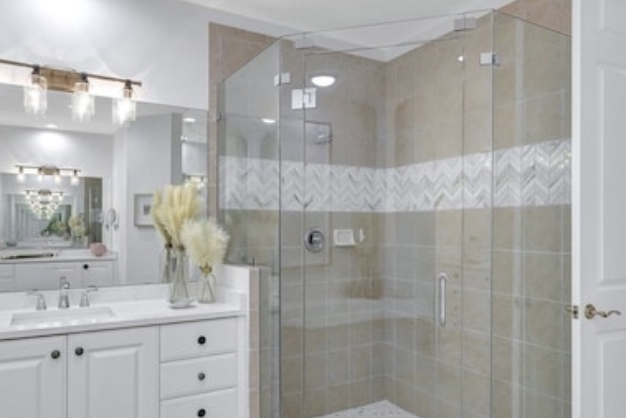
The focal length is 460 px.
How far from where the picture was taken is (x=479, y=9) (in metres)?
2.96

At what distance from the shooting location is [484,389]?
248cm

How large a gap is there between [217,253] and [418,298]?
1196mm

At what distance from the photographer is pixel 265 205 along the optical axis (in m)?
2.60

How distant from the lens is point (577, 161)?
2.00 metres

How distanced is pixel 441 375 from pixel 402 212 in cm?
96

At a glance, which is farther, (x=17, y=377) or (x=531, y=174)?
(x=531, y=174)

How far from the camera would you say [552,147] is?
2357 mm

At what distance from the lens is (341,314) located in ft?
8.99

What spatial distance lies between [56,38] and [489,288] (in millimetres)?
2577

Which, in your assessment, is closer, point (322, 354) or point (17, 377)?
point (17, 377)

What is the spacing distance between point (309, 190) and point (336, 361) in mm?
1020

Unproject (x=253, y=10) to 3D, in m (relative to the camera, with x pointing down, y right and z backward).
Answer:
(-1.21, -0.38, -2.91)

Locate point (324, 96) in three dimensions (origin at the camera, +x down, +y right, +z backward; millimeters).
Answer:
(-633, 57, -2702)

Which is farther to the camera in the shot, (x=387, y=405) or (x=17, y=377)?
(x=387, y=405)

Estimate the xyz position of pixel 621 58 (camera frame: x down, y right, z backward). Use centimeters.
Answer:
(-64, 132, -213)

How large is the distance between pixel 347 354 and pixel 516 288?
1.02 metres

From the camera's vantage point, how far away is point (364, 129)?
9.19 ft

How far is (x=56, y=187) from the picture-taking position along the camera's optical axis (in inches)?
93.5

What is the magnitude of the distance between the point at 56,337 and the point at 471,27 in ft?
7.83

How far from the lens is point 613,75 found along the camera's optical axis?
2.11m
